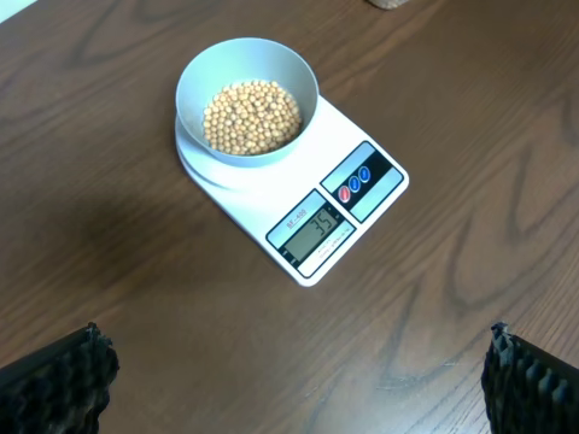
What depth does the camera see point (492, 122) at, in m?
0.422
Measured from the camera, is point (360, 335) farther than point (88, 409)?
Yes.
What's the spatial distance between point (88, 409) and point (35, 259), in m?
0.339
Please report the distance between the lens and point (35, 259). Report lengths in m.
0.368
